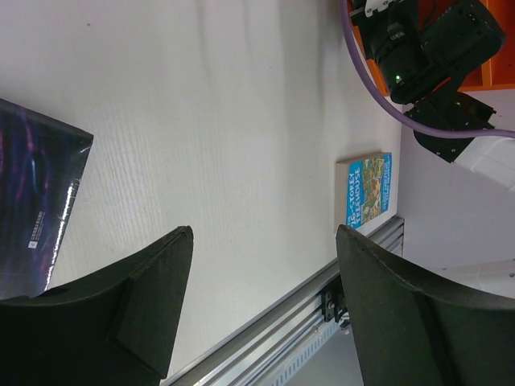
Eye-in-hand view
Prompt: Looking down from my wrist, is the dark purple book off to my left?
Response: yes

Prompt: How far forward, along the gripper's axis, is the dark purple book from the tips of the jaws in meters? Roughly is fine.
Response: 0.07 meters

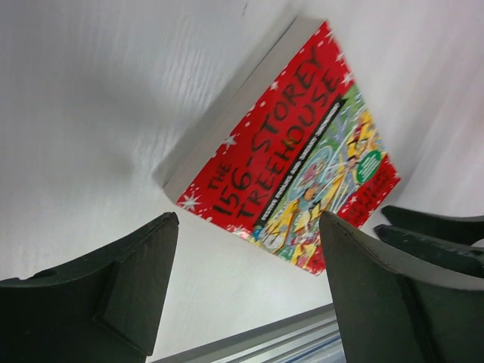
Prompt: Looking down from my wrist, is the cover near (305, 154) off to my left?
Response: no

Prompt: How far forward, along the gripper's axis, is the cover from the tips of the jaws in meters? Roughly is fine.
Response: 0.07 meters

